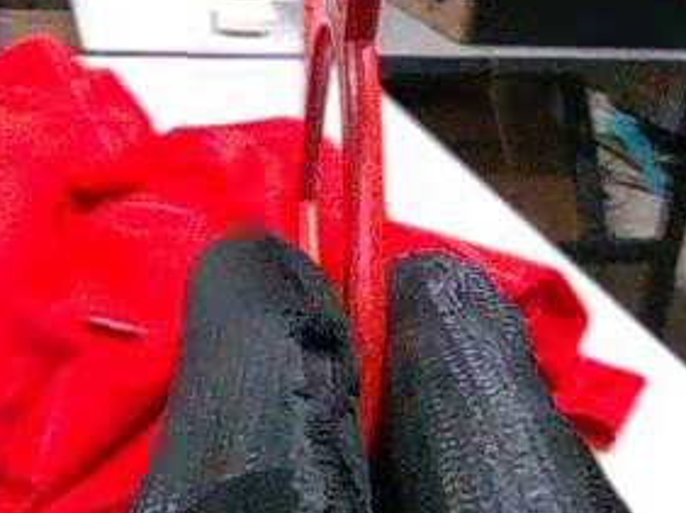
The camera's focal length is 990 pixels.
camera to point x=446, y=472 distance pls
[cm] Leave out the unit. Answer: 6.5
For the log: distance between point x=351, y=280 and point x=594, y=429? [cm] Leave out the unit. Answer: 27.3
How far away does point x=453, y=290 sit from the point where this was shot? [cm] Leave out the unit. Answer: 8.2
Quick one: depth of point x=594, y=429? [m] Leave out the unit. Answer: 0.336
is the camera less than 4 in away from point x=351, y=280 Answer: yes
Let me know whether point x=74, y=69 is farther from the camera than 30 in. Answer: no
